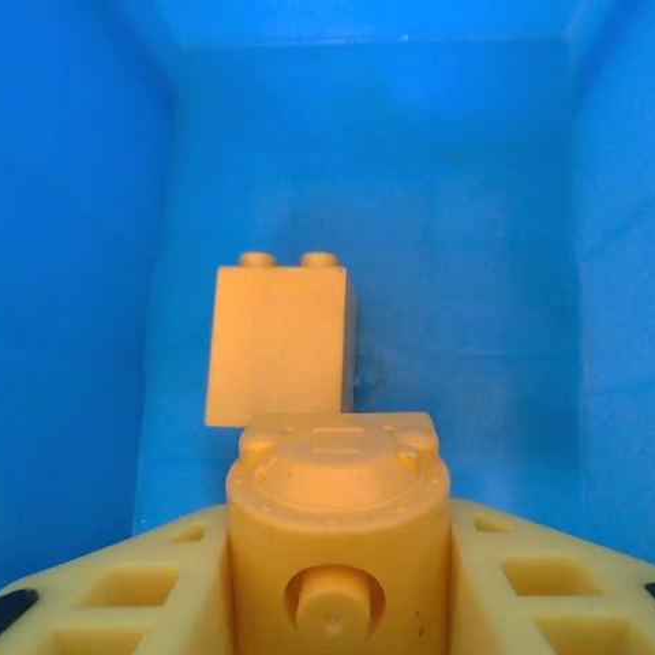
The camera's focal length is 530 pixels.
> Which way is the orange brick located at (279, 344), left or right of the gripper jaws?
Left.
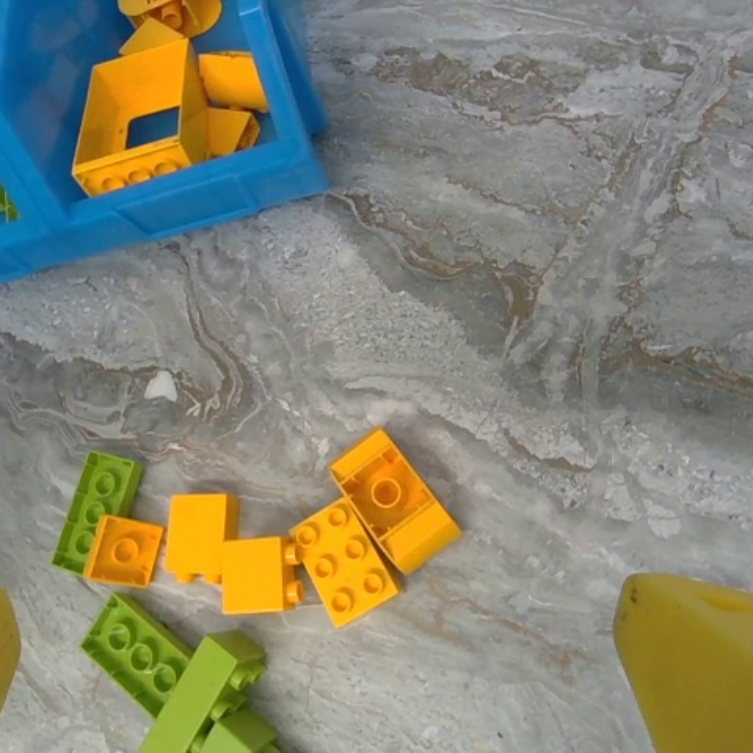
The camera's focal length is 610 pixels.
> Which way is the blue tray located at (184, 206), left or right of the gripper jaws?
Left.
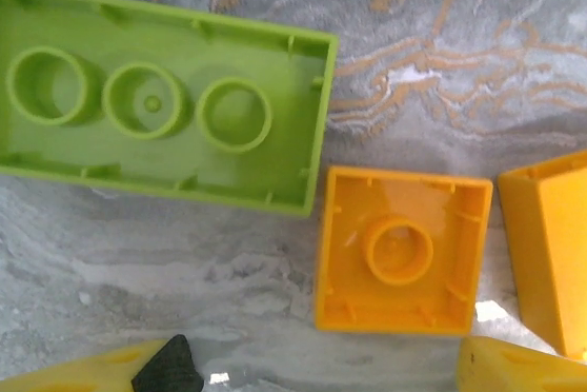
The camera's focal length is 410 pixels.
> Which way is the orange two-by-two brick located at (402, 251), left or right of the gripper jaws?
Right.
